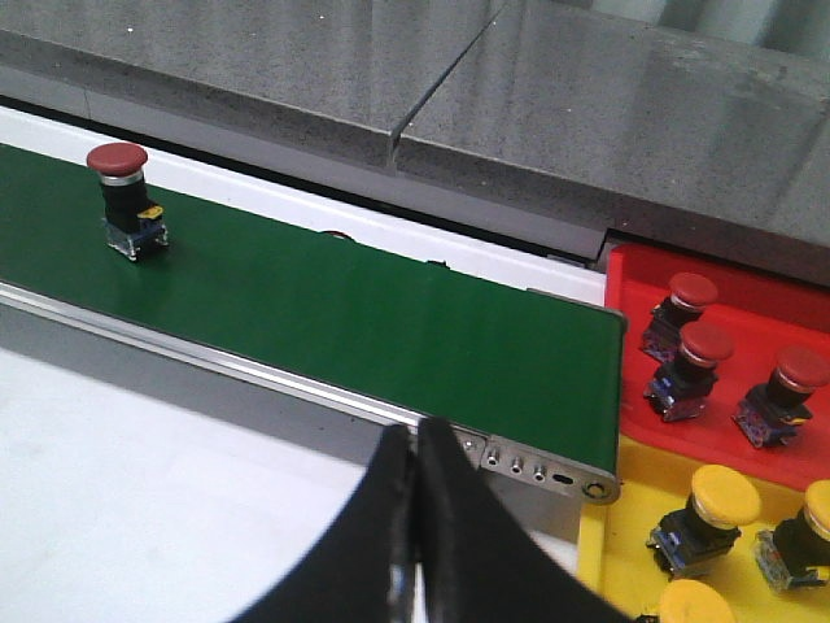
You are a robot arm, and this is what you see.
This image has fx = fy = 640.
Drawing a vertical line through the yellow button at (728, 499), how many of the red button at (113, 158) and the yellow button at (728, 499) lie strictly to its left in the picture: none or one?
One
With y measured upward from the image's bottom edge, which of the red button at (113, 158) or the yellow button at (728, 499) comes first when sorting by y ascending?
The yellow button
Where should a text box go to avoid covering the yellow button at (728, 499), left or right?
Left
